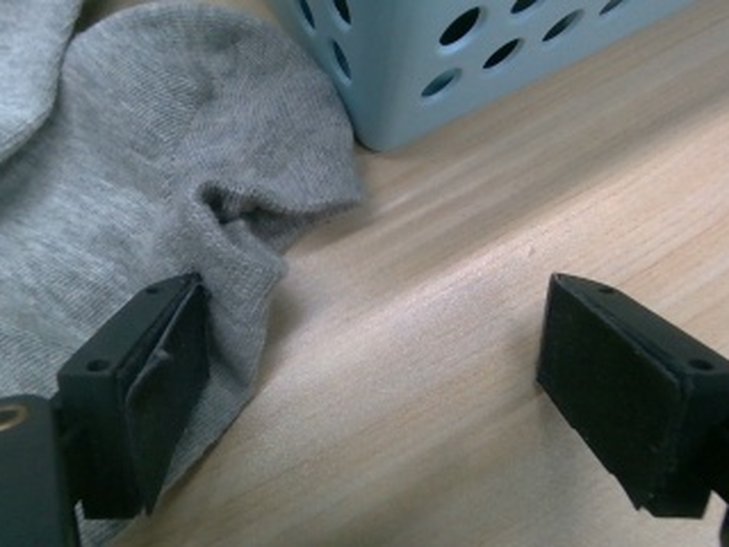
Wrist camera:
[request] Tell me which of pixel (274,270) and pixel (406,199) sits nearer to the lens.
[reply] pixel (274,270)
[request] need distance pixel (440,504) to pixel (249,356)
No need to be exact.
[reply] 5 cm
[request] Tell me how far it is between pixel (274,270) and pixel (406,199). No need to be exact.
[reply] 5 cm
